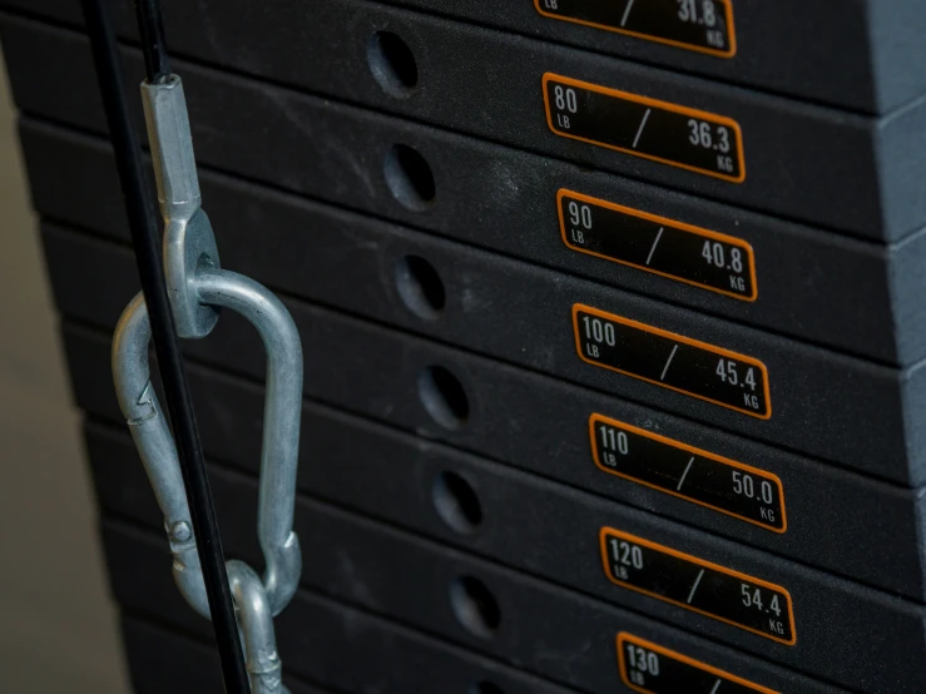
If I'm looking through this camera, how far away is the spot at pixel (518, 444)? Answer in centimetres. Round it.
68

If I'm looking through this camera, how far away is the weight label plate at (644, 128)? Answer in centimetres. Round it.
60

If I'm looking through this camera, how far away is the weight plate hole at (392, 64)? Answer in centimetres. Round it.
66

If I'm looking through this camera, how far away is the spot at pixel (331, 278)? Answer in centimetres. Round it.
69

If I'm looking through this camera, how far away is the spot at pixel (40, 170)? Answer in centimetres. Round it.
76

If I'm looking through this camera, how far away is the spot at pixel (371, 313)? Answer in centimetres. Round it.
69

